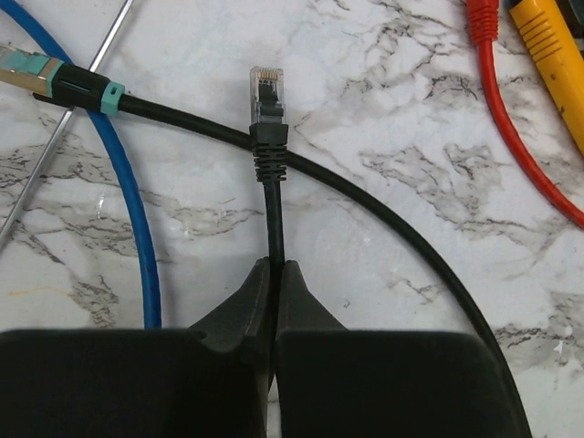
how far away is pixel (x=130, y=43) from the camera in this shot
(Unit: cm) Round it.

It's roughly 15 cm from the lens.

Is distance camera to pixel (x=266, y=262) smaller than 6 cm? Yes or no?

No.

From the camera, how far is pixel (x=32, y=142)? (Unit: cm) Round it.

That's 14 cm.

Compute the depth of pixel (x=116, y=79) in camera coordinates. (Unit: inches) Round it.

Roughly 6 in from the viewpoint.

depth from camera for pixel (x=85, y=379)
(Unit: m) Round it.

Pixel (x=85, y=379) sits about 0.03 m away.

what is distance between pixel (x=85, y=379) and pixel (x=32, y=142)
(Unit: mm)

About 148 mm apart.

